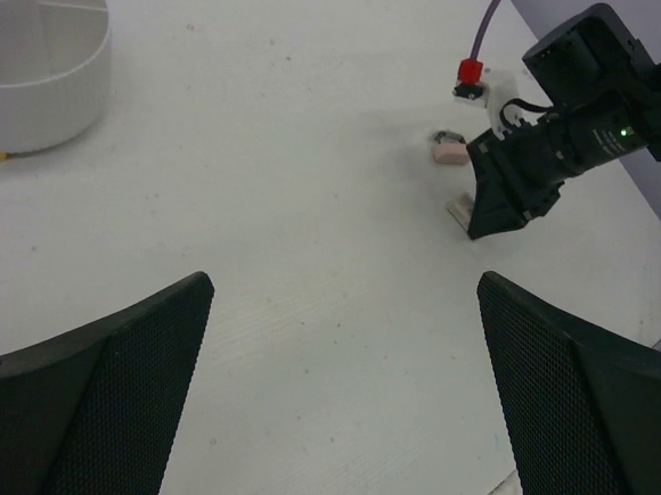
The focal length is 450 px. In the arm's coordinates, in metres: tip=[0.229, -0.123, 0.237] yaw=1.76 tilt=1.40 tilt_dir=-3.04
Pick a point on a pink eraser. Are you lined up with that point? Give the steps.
Pink eraser: at (448, 154)
Where the gripper would land, going straight down: (217, 402)
Gap right in the image: about 0.221 m
Gap up in the image: about 0.291 m
Image right, in the arm's axes = (cos(yaw), sin(yaw)) = (cos(1.76), sin(1.76)) = (-0.188, 0.982)
Image up, in the arm's axes = (-sin(yaw), cos(yaw)) = (-0.982, -0.188)
Move = gap right * image right + gap up * image up = 0.221 * (-0.188, 0.982) + 0.291 * (-0.982, -0.188) = (-0.327, 0.162) m
Target = tip + move = (0.229, -0.123) + (-0.327, 0.162) = (-0.098, 0.039) m
Length of the move = sqrt((-0.327)^2 + 0.162^2) = 0.365 m
Lined up (within 0.02 m)? 0.365 >= 0.02, so no
